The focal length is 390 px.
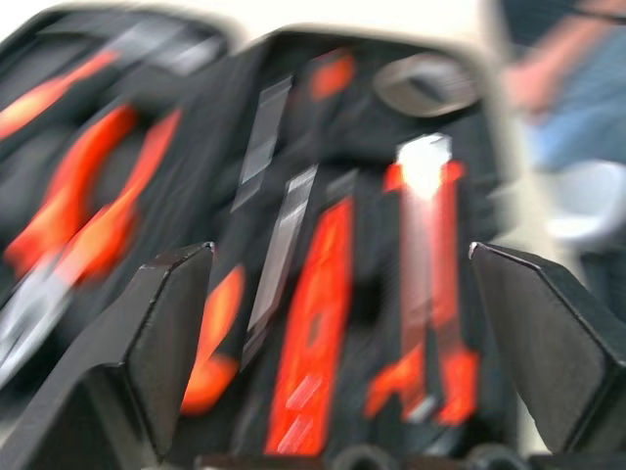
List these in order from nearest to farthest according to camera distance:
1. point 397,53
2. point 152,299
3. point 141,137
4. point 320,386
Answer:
point 152,299, point 320,386, point 141,137, point 397,53

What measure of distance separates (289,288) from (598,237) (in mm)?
341

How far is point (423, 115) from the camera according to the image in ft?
0.706

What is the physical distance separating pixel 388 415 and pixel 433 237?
0.077 meters

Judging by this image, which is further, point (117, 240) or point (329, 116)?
point (329, 116)

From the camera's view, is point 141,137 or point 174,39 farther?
point 174,39

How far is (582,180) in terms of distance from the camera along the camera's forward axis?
37.8 cm

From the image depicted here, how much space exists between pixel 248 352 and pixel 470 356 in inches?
3.32

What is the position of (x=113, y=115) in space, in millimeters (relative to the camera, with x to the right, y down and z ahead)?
(-104, -63, 201)

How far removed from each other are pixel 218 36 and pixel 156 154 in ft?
0.343

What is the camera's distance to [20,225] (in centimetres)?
16.7

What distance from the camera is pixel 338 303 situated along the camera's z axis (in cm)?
15.7

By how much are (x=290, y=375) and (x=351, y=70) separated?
0.576ft

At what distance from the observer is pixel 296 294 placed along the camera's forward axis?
16.0cm

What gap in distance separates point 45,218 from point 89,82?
90 mm

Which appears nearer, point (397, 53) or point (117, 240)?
point (117, 240)

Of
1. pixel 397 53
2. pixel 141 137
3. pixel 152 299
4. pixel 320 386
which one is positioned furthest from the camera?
pixel 397 53

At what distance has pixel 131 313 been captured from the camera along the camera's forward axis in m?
0.065

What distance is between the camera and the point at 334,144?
7.82 inches

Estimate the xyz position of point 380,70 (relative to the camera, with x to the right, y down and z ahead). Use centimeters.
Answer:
(4.0, -9.9, 23.0)

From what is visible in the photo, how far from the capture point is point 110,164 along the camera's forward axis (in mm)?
191

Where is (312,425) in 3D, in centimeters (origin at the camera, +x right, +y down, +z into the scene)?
(0.0, 6.5, 13.2)

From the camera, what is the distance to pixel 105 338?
0.201 ft
